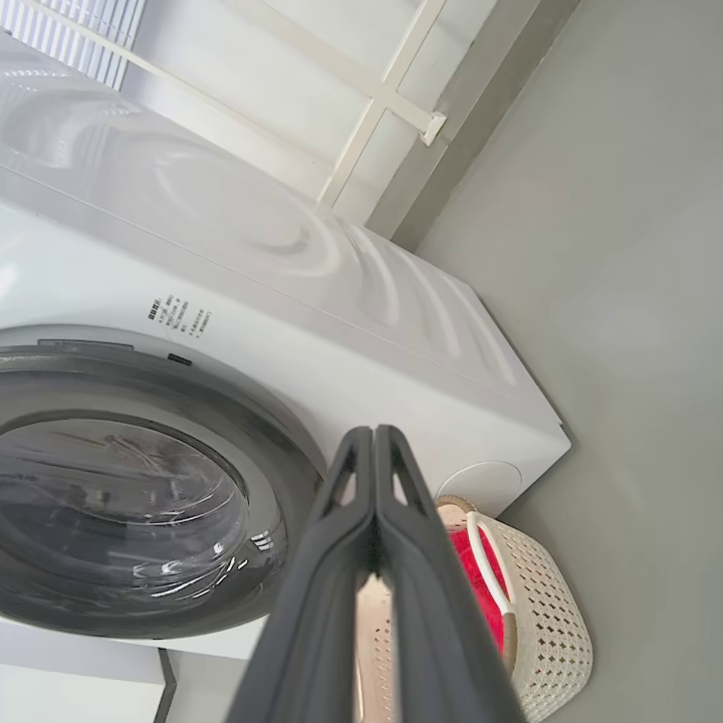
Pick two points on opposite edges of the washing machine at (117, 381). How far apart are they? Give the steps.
True span: about 67.4 cm
Opposite edges: (73, 633), (165, 119)
Span in the image = sqrt((165 - 73)^2 + (633 - 119)^2) = 522 px
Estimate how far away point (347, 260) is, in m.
0.659
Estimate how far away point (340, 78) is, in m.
1.138
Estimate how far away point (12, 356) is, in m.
0.397
